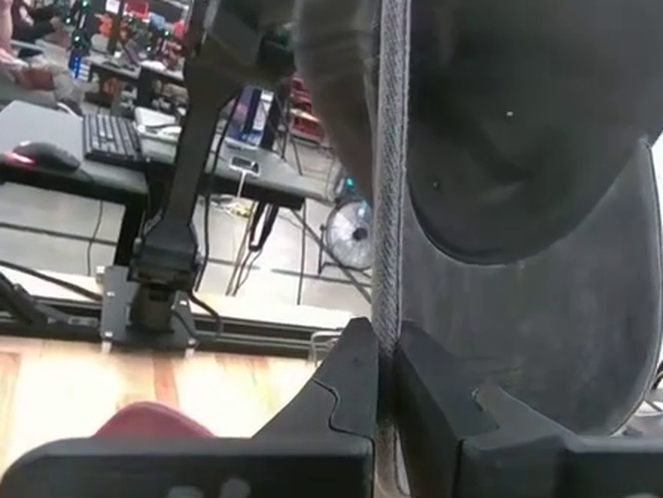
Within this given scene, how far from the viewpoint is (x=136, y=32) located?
3.77m

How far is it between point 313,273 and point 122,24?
241.8cm

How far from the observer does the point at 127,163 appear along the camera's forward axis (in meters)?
1.15

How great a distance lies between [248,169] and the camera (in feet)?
4.00

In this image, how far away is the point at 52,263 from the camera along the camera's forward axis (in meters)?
2.45

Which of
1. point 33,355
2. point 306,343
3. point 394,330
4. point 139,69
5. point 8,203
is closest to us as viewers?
point 394,330

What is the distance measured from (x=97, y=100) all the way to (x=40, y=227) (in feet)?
4.27

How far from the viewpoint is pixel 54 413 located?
1.653ft

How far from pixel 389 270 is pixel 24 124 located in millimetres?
1396

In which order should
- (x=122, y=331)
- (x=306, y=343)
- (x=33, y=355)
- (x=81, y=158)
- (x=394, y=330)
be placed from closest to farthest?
(x=394, y=330)
(x=33, y=355)
(x=122, y=331)
(x=306, y=343)
(x=81, y=158)

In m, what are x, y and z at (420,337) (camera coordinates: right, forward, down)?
(0.017, 0.094, 0.017)

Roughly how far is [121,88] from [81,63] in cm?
32.4

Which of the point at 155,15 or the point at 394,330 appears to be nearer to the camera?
the point at 394,330

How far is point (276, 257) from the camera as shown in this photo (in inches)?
137.66

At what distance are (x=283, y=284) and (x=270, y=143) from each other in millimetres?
1649

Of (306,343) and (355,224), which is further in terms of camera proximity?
(355,224)

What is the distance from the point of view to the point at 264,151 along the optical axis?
1533 millimetres

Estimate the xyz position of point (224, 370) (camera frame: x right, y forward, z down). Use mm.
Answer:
(-149, 672, 169)

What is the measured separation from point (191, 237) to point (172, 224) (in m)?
0.03

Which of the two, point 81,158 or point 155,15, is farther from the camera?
point 155,15

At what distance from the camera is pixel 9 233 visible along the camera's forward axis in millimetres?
2570

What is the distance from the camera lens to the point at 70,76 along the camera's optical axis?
3534 millimetres

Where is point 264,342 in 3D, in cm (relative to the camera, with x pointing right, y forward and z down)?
(-10.4, 75.4, 14.5)
